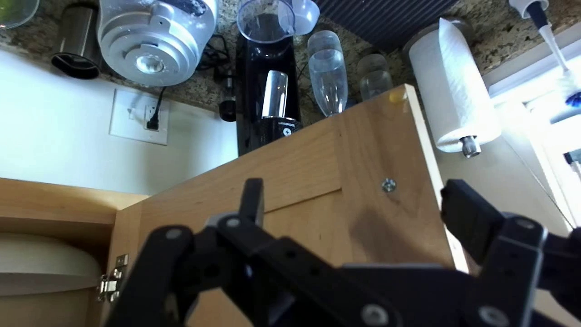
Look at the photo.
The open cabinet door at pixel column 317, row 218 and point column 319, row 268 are 14 cm apart.
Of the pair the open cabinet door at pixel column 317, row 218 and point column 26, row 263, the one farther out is point column 26, row 263.
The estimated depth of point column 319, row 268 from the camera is 9 cm.
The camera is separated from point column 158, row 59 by 64 cm.
